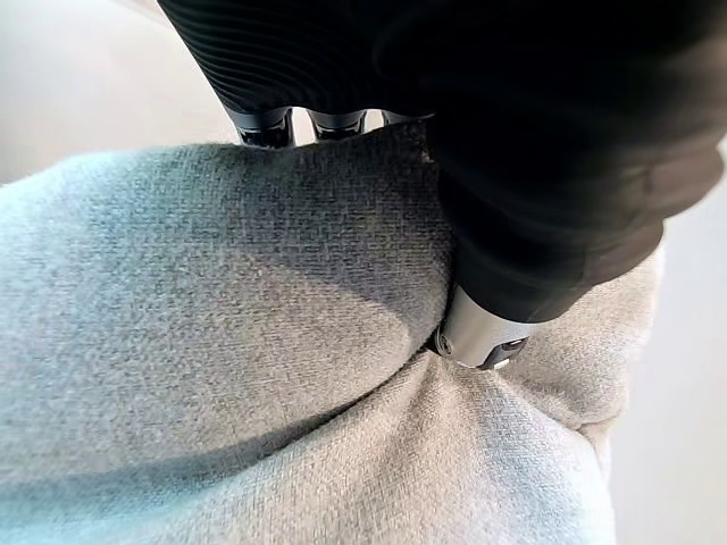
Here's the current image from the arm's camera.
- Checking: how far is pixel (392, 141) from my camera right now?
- Around 7.9cm.
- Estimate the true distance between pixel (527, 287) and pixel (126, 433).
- approx 10.3cm
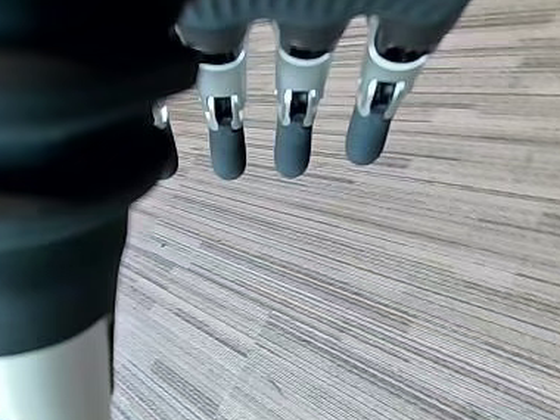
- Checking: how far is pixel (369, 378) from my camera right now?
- Around 69.8cm.
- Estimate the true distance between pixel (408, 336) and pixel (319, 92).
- approx 62.0cm
